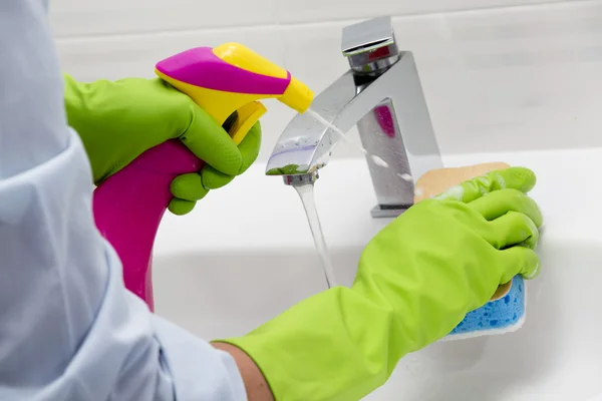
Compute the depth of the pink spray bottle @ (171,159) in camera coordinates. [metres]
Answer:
From the viewpoint of this photo, the pink spray bottle @ (171,159) is 0.827 m away.
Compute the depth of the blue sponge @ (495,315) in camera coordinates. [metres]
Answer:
From the viewpoint of this photo, the blue sponge @ (495,315) is 0.843 m away.
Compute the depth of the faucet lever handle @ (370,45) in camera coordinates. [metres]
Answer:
From the viewpoint of this photo, the faucet lever handle @ (370,45) is 0.850 m away.
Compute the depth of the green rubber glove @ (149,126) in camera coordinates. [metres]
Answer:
From the viewpoint of this photo, the green rubber glove @ (149,126) is 0.797 m away.
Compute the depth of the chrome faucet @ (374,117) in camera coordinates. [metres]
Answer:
From the viewpoint of this photo, the chrome faucet @ (374,117) is 0.905 m away.
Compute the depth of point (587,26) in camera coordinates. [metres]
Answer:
From the viewpoint of this photo, point (587,26) is 0.951 m away.
